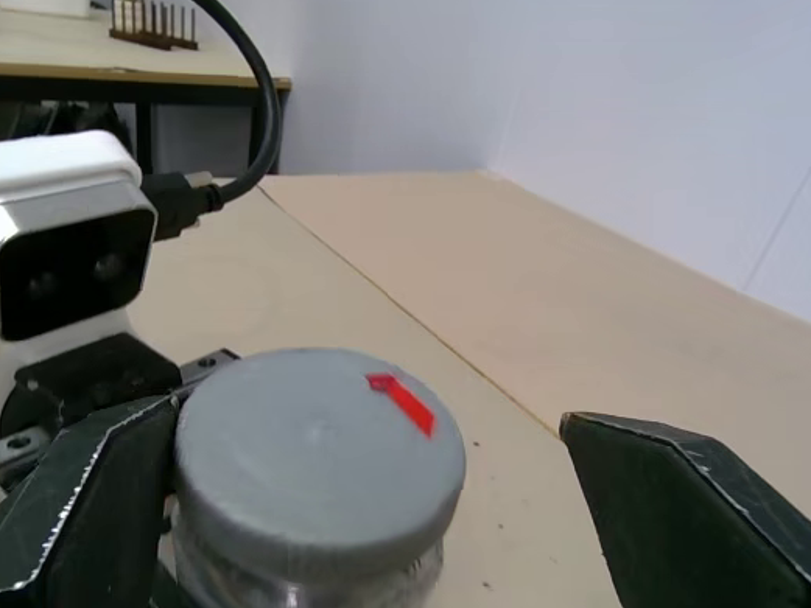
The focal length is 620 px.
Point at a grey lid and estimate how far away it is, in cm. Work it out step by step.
Pixel: (308, 481)
Endpoints: (178, 466), (464, 466)
Size in pixels = 464 - 178 = 286 px
Actual size ≈ 4.6 cm
Distance from the camera = focal length × actual size / size in pixels = 620 × 4.6 / 286 = 10.0 cm
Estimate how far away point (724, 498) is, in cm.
6.6
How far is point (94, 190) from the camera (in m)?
0.142
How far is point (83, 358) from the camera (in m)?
0.171
